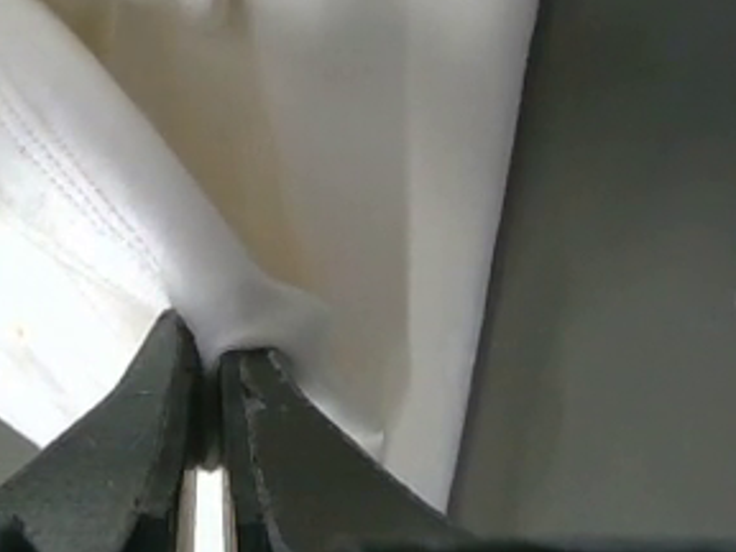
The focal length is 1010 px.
**Say the depth of the spot at (277, 297). Report lengths in cm. Just the number.**
14.6

**What distance separates the spot at (514, 215) from the camera, in cm? Just the number.**
17.7

**Does the spot at (650, 530) lie beyond 8.1 cm of the camera?**
yes

**Depth of the spot at (665, 384) from the viewer, in cm? Just the number.**
17.9

